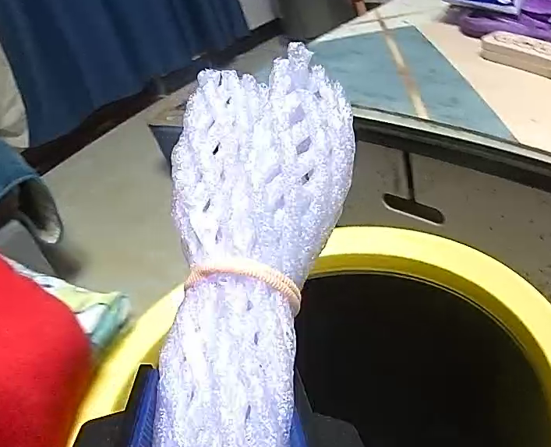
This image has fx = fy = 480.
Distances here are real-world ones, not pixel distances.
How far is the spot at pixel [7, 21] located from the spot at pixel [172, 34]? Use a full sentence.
The spot at pixel [7, 21] and the spot at pixel [172, 34] sit about 0.75 metres from each other.
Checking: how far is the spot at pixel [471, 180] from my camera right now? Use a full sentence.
From where the picture was taken, the spot at pixel [471, 180] is about 0.57 metres away.
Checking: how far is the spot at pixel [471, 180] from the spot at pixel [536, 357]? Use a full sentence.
Taking depth into account, the spot at pixel [471, 180] and the spot at pixel [536, 357] are 0.39 metres apart.
